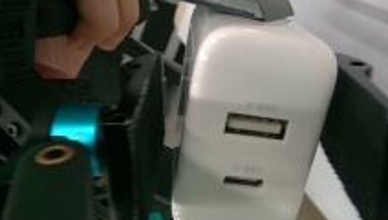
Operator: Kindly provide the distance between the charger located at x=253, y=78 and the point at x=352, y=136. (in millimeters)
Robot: 27 millimeters or so.
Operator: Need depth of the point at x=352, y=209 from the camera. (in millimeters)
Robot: I'd estimate 242 millimeters.
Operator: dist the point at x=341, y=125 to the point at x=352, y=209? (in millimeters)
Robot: They're about 168 millimeters apart.
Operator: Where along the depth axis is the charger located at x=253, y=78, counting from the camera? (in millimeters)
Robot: 85 millimeters from the camera.
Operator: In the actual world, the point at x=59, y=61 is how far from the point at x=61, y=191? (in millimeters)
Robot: Estimated: 117 millimeters.
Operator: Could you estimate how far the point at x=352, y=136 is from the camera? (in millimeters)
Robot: About 90 millimeters.
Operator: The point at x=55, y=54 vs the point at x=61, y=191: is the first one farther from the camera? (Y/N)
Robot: Y
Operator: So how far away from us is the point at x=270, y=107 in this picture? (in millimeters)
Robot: It's roughly 88 millimeters from the lens.
